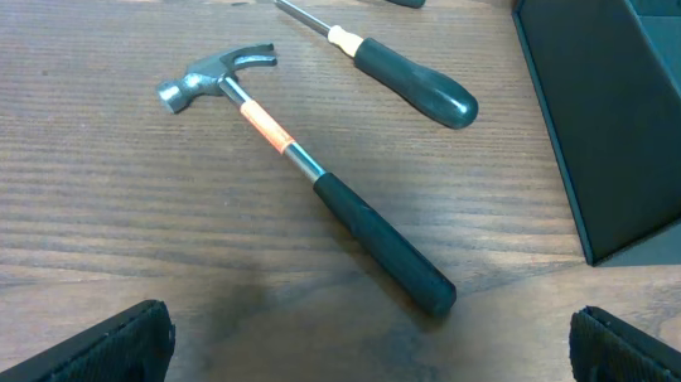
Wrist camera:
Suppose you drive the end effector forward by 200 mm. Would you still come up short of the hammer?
no

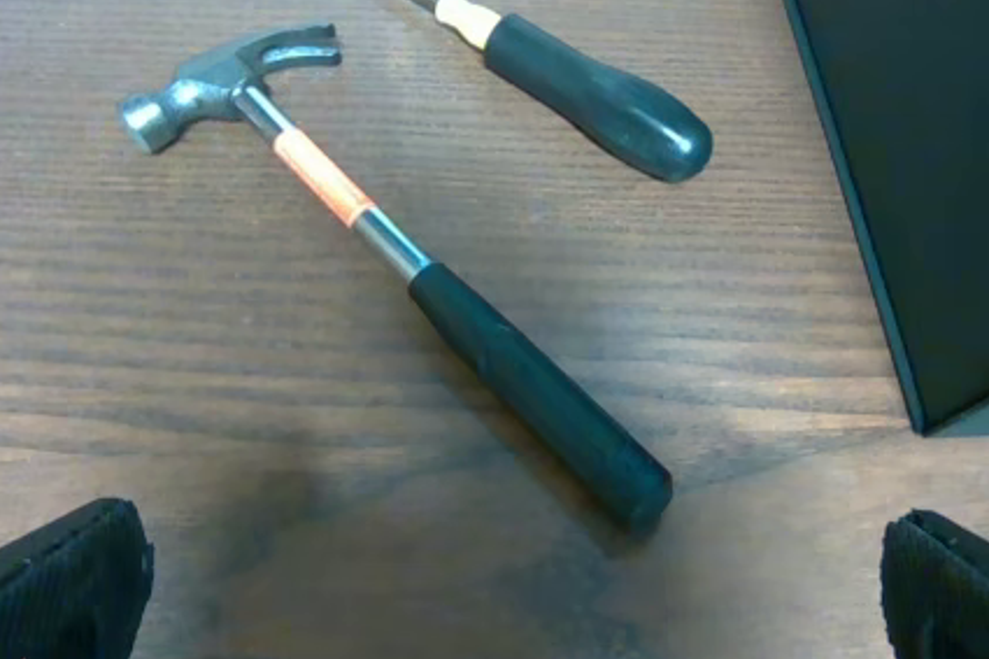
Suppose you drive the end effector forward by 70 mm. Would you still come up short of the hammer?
yes

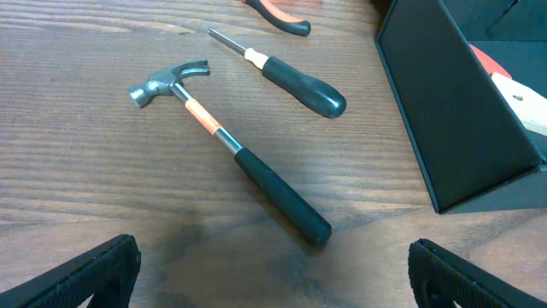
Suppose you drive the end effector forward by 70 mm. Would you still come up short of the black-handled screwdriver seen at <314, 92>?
yes

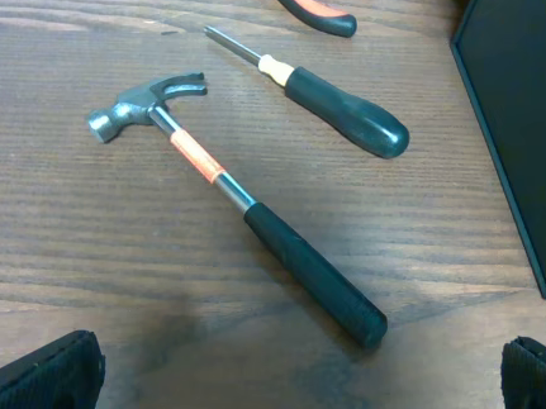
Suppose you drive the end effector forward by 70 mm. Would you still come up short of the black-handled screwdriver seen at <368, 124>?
yes

